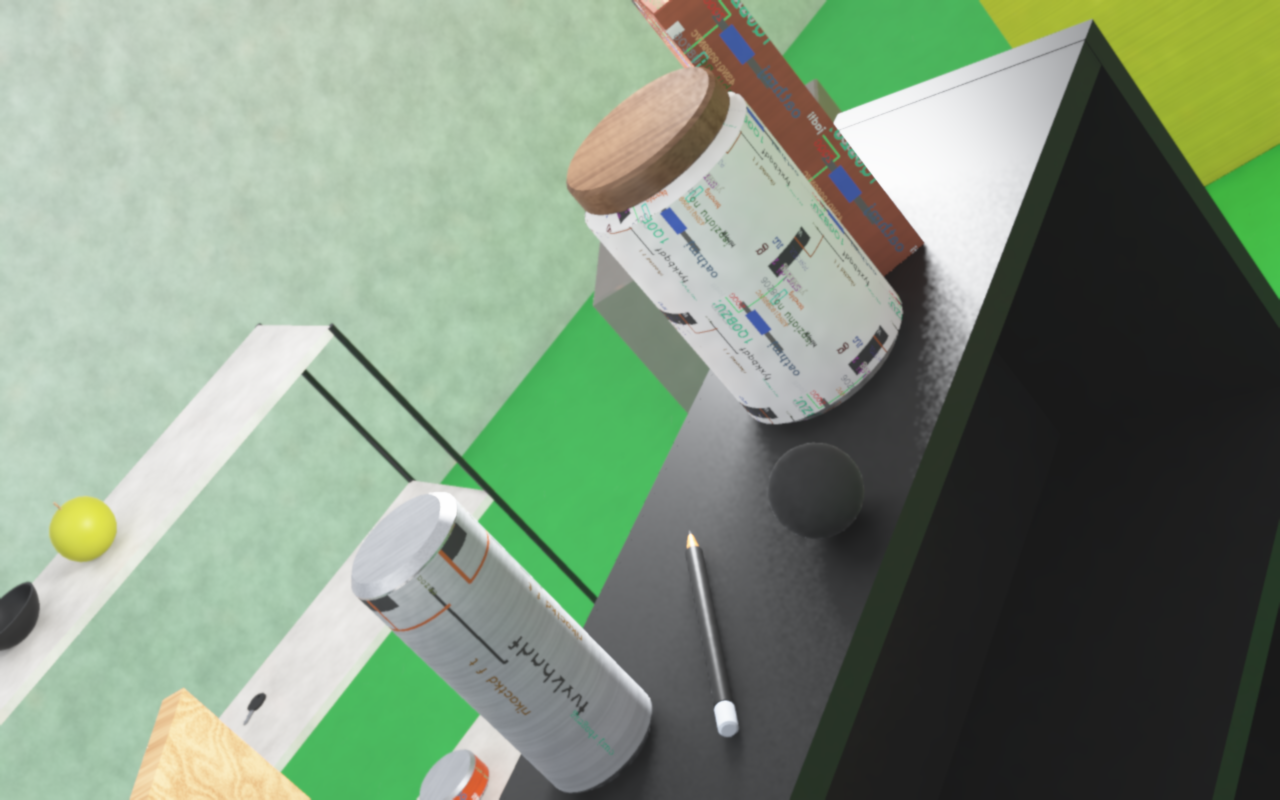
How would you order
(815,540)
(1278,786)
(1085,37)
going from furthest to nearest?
(1278,786)
(1085,37)
(815,540)

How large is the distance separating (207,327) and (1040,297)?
3.181 metres

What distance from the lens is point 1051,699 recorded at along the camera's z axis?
1076 millimetres

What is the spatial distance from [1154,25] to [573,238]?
1720 mm

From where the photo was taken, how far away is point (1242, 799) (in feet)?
4.210

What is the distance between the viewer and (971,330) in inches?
35.07

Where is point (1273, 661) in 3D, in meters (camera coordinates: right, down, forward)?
(0.411, 0.169, 1.318)

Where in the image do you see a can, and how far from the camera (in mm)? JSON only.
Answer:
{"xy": [501, 642], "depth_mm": 781}

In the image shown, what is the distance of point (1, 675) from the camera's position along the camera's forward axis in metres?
2.064

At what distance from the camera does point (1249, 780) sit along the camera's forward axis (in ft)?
4.234

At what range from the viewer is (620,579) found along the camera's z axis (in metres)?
0.929

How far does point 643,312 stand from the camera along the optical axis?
3126 mm

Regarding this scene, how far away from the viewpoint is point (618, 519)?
383.9 cm

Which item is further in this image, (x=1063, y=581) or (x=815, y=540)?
(x=1063, y=581)

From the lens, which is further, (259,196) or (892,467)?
(259,196)

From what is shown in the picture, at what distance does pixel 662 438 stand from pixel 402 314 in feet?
2.461

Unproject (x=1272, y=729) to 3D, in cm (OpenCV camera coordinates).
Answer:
(40.7, 21.2, 130.8)

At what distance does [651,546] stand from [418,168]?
3.544 metres
